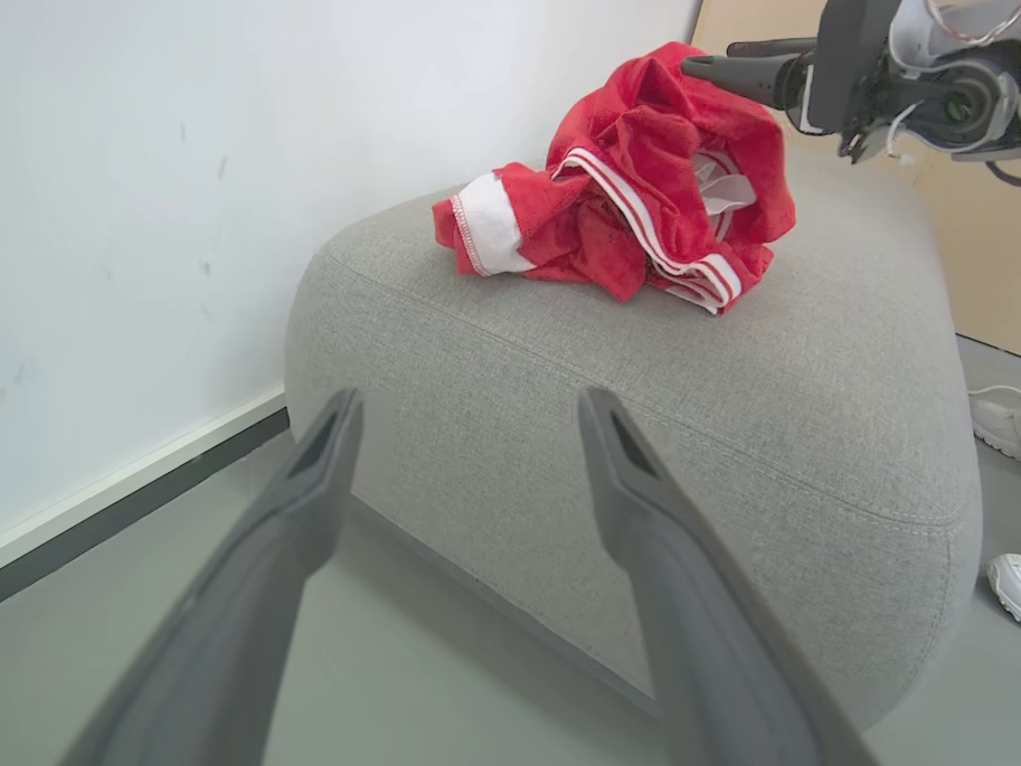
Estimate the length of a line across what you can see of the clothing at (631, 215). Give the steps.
Actual size ~ 16.2 cm
Edges: (563, 123), (697, 303)
Apparent size = sqrt((697 - 563)**2 + (303 - 123)**2) = 224 px
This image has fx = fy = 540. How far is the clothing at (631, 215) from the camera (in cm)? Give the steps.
Distance = focal length * actual size / apparent size = 540 * 16.2 / 224 = 39.1 cm
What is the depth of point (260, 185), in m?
0.544
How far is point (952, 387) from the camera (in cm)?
39.2
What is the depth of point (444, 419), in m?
0.413
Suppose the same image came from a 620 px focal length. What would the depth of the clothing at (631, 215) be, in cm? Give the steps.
Distance = focal length * actual size / apparent size = 620 * 16.2 / 224 = 44.8 cm
